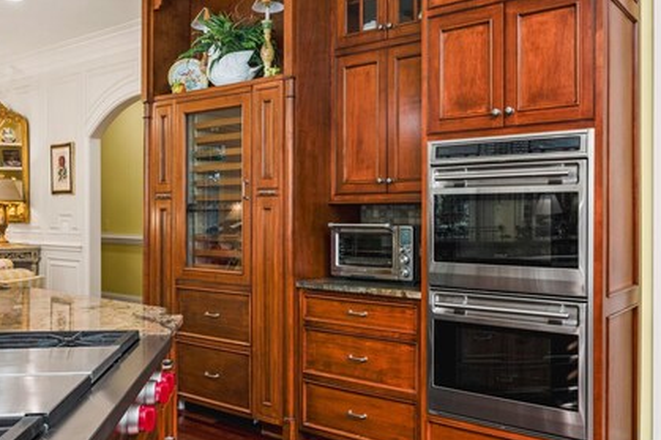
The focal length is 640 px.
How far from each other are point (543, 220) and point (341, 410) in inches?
55.9

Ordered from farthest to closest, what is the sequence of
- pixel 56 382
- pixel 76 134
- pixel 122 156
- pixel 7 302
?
pixel 122 156, pixel 76 134, pixel 7 302, pixel 56 382

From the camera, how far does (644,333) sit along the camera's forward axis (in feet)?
9.42

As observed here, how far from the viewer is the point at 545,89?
2555mm

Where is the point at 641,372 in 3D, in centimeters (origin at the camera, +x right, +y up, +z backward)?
(140, -69, -287)

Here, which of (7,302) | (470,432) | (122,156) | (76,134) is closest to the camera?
(7,302)

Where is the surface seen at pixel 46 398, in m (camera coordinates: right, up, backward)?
(-0.48, -0.30, -1.09)

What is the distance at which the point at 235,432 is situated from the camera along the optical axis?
3579mm

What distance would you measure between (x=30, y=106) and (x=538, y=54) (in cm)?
583

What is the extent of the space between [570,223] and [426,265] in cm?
67

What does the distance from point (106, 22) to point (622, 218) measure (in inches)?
182

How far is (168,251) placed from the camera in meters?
3.91

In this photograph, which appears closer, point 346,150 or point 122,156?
point 346,150

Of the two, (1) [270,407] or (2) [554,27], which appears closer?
(2) [554,27]

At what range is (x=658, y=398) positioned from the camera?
283 cm

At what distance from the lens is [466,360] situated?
2752mm

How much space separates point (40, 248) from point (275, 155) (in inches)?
169

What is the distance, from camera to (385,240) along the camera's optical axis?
3.22 meters

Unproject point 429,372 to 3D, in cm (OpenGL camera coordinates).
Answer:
(45, -68, -286)

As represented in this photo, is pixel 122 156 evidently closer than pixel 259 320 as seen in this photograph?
No

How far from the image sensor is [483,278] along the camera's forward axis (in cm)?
269

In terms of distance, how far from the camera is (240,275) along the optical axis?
3563mm

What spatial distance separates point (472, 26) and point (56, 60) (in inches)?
199
